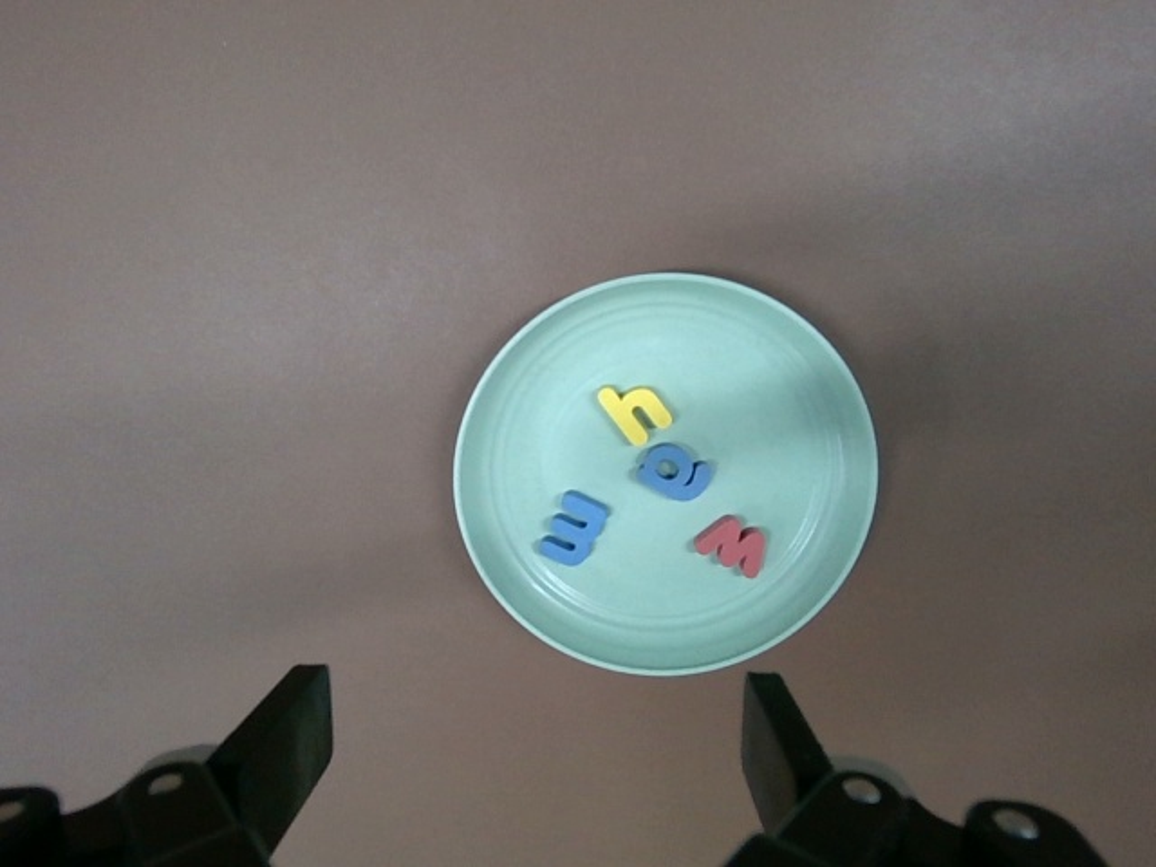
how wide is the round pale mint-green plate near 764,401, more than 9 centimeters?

yes

